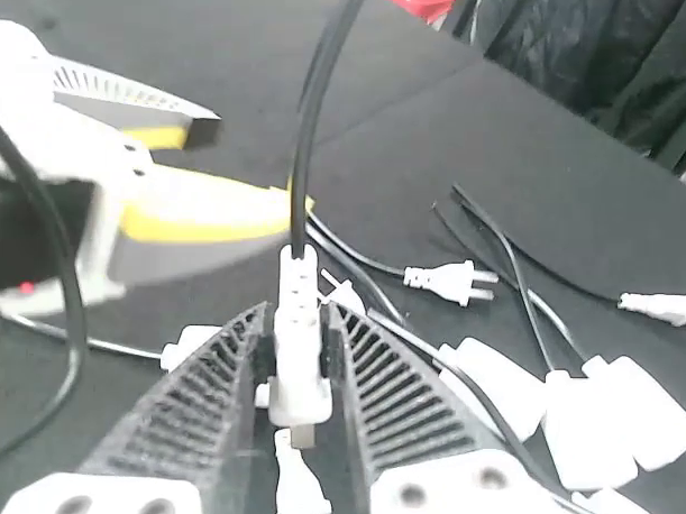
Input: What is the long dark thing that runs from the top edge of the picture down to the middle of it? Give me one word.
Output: Cable
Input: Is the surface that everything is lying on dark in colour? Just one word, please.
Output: Yes
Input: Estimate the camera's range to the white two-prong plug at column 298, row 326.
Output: 12.2 centimetres
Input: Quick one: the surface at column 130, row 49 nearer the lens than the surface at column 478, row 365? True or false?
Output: False
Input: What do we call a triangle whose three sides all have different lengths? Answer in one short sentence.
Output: It is called a scalene triangle.
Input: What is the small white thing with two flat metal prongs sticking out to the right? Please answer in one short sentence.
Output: It is an electrical plug.
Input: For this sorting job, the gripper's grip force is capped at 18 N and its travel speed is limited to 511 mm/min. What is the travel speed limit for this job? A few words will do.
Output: 511 mm/min
